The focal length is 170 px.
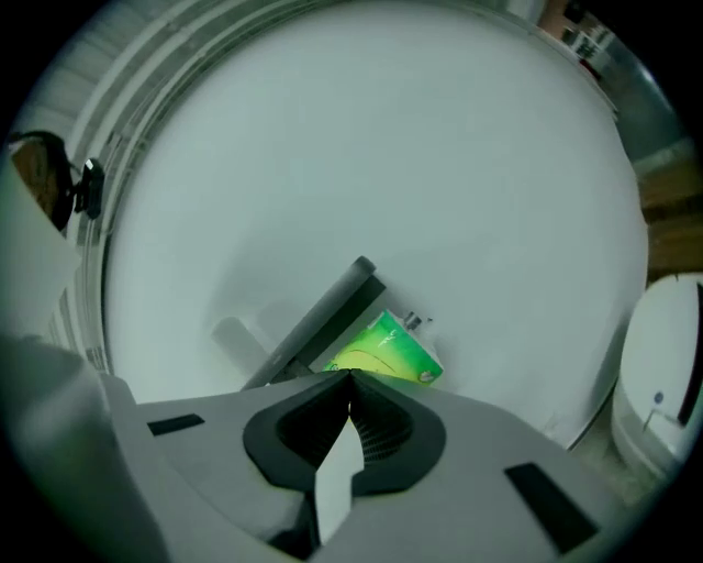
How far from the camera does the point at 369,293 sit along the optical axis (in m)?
0.24

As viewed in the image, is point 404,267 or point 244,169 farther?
point 244,169

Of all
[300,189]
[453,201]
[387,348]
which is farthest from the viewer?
[300,189]

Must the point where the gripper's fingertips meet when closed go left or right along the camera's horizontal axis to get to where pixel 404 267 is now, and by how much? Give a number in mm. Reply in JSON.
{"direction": "right", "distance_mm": 85}

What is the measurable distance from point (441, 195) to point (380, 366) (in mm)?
256

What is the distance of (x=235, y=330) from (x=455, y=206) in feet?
1.31

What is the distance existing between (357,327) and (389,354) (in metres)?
0.12

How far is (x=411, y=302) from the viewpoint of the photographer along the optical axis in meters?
0.24

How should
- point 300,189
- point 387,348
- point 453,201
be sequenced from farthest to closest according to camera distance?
1. point 300,189
2. point 453,201
3. point 387,348

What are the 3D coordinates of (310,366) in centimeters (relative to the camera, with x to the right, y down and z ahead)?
(-7.1, 14.1, 25.9)

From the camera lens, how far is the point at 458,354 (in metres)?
0.23

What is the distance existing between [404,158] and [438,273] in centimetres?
19.4

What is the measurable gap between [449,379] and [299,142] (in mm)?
503

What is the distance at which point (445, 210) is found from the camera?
0.735ft

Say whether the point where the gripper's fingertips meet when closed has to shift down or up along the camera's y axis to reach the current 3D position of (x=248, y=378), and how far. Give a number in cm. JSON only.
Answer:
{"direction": "down", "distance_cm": 8.9}

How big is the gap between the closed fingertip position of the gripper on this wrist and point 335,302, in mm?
60

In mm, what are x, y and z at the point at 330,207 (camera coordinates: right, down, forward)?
(-35, -121, 248)

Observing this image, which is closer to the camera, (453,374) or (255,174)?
(453,374)

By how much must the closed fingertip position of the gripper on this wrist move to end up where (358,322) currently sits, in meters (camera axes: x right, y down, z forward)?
(0.017, 0.007, 0.142)

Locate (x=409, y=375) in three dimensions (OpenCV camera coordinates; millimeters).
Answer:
(51, 82, 132)

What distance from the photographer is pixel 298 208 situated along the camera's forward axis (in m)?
0.26

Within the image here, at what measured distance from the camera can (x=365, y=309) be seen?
0.25 m

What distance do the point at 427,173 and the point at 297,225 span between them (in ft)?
0.75

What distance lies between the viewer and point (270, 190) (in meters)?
0.26

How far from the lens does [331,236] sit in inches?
9.83

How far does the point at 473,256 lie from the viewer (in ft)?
0.72

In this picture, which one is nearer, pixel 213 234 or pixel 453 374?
pixel 453 374
